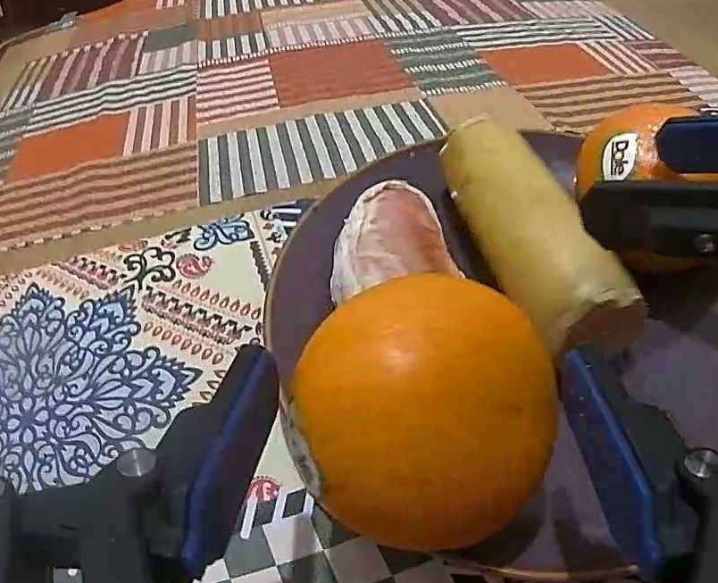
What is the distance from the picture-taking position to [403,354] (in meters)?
0.100

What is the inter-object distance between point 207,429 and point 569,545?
9.5 centimetres

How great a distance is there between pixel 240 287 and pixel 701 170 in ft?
0.578

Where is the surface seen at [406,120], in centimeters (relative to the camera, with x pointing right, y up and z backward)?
(5.5, 20.3, -63.1)

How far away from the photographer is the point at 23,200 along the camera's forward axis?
574mm

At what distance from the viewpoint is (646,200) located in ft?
0.376

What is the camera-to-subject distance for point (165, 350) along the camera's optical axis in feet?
0.669

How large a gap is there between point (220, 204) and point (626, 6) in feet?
3.004

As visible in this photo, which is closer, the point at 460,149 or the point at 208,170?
the point at 460,149

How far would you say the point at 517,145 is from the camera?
19.8 cm

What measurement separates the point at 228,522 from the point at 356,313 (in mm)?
48

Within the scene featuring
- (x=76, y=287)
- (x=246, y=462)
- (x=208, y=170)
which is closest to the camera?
(x=246, y=462)

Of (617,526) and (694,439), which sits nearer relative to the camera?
(617,526)

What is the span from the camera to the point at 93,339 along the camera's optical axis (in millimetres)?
207

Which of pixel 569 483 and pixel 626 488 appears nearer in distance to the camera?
pixel 626 488

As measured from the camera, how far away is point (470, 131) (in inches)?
8.16

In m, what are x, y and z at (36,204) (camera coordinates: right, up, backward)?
(-0.386, 0.087, -0.565)

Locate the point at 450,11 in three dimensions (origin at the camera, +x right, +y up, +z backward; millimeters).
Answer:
(155, 494, -872)

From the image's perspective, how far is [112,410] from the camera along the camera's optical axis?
18.4 cm

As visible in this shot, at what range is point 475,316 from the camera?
10.6cm

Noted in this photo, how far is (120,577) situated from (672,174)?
18.2 centimetres

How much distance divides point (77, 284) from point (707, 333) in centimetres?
26.3

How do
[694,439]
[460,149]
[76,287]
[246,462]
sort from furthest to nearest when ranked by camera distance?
[76,287] > [460,149] > [694,439] > [246,462]
